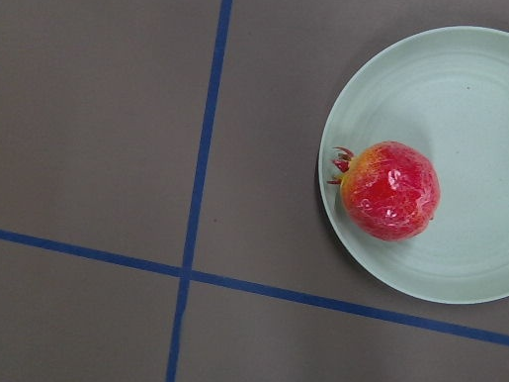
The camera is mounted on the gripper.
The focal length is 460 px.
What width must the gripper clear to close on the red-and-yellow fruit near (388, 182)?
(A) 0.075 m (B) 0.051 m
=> (A) 0.075 m
